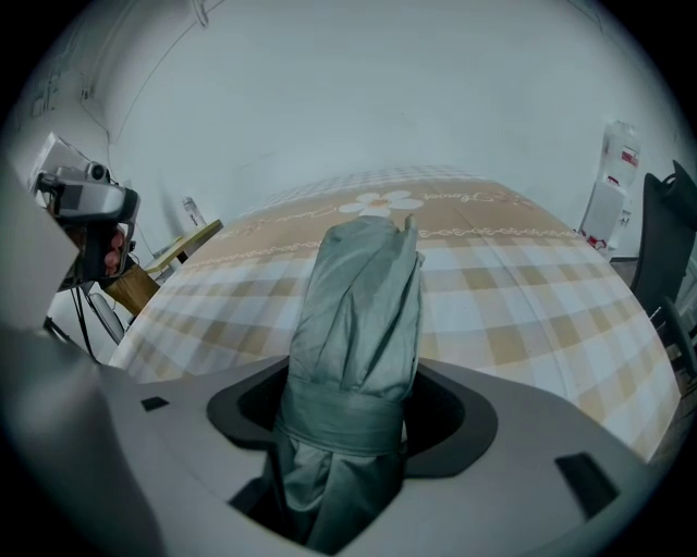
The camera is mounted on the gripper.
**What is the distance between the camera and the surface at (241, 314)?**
The surface at (241, 314) sits about 17.8 cm away.

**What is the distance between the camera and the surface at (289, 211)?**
The surface at (289, 211) sits about 45.3 cm away.

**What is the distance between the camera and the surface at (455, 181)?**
The surface at (455, 181) sits about 38.7 cm away.

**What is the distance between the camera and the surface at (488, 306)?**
The surface at (488, 306) sits about 11.9 cm away.

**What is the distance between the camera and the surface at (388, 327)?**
The surface at (388, 327) sits about 8.6 cm away.

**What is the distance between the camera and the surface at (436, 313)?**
The surface at (436, 313) sits about 12.8 cm away.

